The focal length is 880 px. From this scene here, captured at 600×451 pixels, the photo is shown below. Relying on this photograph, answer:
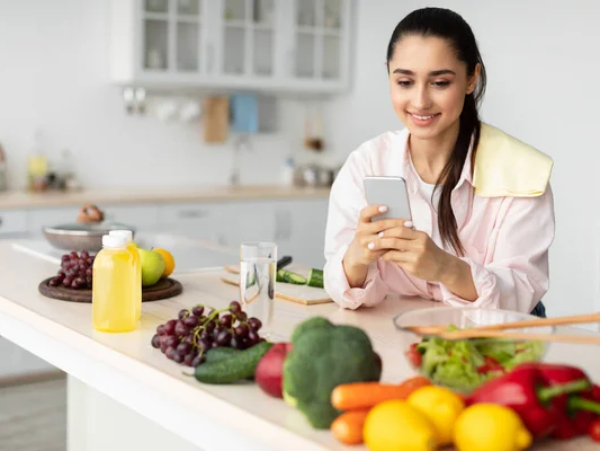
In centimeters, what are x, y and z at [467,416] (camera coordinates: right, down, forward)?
(19, 22, 101)

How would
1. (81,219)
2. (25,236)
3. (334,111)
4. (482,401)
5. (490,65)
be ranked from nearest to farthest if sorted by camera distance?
(482,401), (81,219), (25,236), (490,65), (334,111)

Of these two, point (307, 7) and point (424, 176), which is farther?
point (307, 7)

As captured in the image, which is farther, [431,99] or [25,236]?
[25,236]

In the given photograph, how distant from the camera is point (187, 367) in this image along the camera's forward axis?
1.40 metres

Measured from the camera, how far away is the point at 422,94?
1883 millimetres

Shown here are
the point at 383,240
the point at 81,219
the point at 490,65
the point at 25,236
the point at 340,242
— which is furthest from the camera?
the point at 490,65

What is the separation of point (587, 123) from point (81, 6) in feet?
9.36

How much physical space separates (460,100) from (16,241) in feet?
5.11

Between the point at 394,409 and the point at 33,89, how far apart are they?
4.27m

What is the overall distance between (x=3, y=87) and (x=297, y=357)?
408 centimetres

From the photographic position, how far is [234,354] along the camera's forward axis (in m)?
1.32

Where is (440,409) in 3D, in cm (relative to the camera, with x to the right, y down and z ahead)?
(16, 22, 103)

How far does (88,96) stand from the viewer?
16.6ft

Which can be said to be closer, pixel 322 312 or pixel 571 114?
pixel 322 312

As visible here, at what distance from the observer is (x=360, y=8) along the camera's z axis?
5.80 m

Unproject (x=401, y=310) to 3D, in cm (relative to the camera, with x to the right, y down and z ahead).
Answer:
(23, 19, 195)

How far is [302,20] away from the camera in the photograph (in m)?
5.56

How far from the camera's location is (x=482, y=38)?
504cm

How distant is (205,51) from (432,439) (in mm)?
4368

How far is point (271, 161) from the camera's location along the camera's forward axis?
5.82 metres

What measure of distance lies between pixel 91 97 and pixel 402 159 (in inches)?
133

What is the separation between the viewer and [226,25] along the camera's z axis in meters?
5.22
